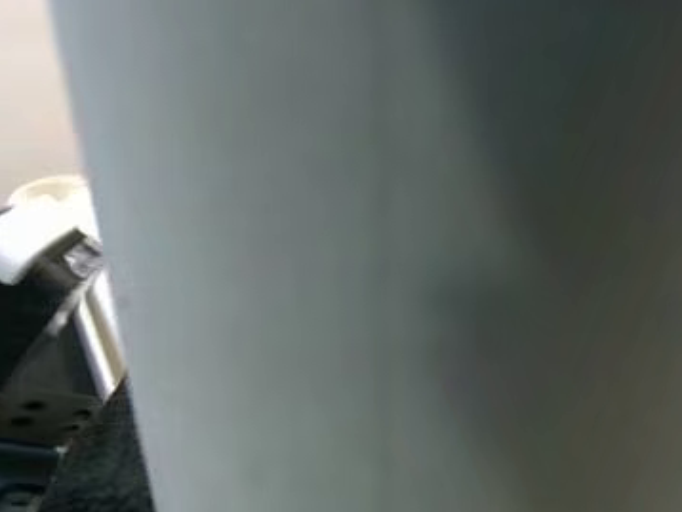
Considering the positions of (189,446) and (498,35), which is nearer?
(498,35)

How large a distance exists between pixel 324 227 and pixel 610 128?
0.67 inches

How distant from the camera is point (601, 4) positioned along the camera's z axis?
0.128 feet

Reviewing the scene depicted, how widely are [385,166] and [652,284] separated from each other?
0.017 meters

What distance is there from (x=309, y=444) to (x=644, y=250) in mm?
26

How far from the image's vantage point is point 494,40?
40mm

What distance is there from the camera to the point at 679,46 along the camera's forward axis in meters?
0.040

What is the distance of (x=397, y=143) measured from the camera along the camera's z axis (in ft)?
0.141

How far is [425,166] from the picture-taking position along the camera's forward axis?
0.142 ft

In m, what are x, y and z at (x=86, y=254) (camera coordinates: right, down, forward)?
(-0.059, -0.001, 0.178)

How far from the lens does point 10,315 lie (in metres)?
0.177

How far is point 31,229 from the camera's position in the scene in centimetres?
17.2

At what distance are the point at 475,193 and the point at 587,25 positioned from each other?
0.011 m

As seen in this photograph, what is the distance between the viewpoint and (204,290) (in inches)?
2.05

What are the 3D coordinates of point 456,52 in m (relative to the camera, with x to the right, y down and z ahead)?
(0.006, -0.011, 0.041)

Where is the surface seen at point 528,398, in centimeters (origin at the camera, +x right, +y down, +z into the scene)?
(1.2, 0.9, 4.9)

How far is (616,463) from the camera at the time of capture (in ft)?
0.171

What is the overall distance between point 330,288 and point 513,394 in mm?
13
